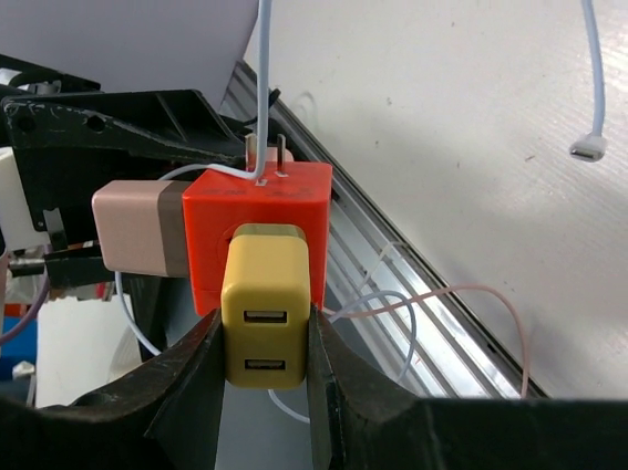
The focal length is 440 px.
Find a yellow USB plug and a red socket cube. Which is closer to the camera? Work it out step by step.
Yellow USB plug: at (265, 321), depth: about 13.1 cm
Red socket cube: at (257, 202), depth: about 15.9 cm
Compare the depths: 13.1 < 15.9
Closer: yellow USB plug
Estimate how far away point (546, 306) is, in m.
0.284
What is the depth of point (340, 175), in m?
0.480
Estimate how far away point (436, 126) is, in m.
0.374
